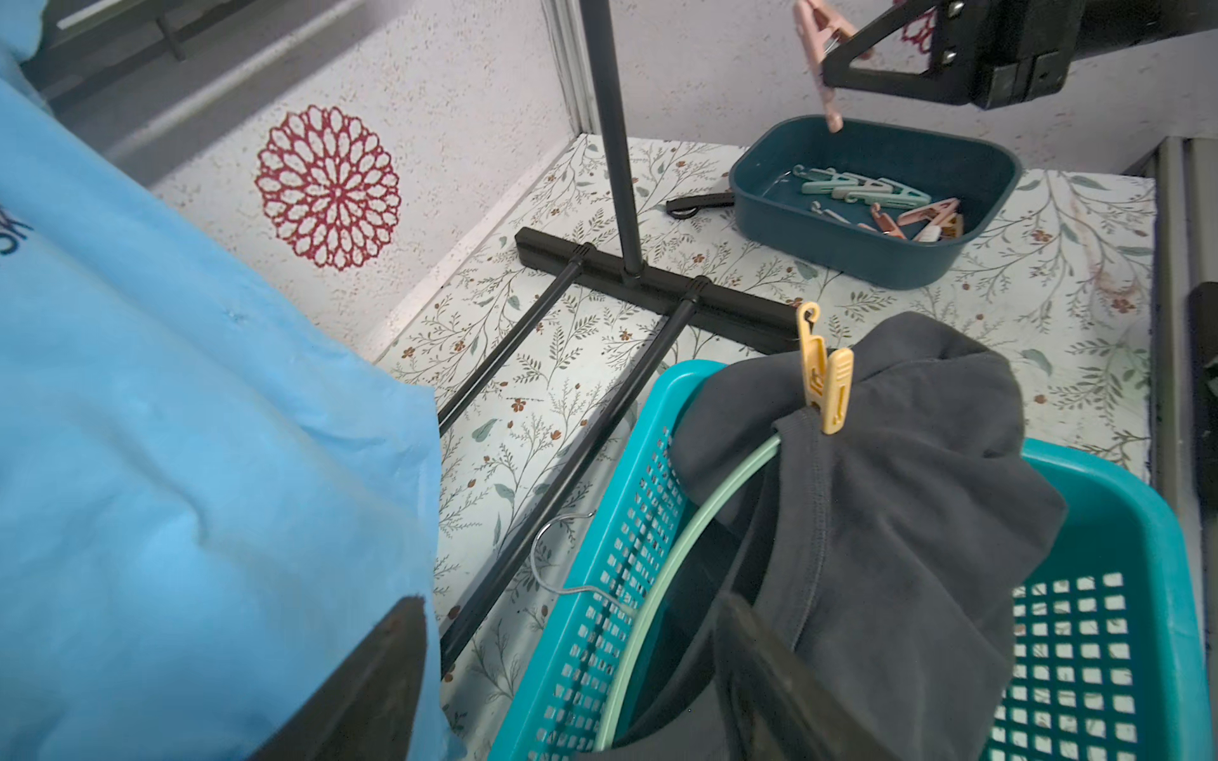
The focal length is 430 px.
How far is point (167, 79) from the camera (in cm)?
35.4
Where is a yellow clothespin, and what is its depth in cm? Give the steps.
Location: (826, 371)
Endpoints: (802, 369), (852, 364)
Span in pixels = √((852 - 802)² + (369 - 364)²) = 50 px
Physical span ≈ 2.9 cm
Depth = focal length · physical span / span in pixels = 430 · 2.9 / 50 = 24.9 cm
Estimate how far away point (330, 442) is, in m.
0.328
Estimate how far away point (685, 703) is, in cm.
6.2
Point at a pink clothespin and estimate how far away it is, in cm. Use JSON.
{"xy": [822, 27], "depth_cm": 27.2}
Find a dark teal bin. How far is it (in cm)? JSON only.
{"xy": [953, 167], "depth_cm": 45.1}
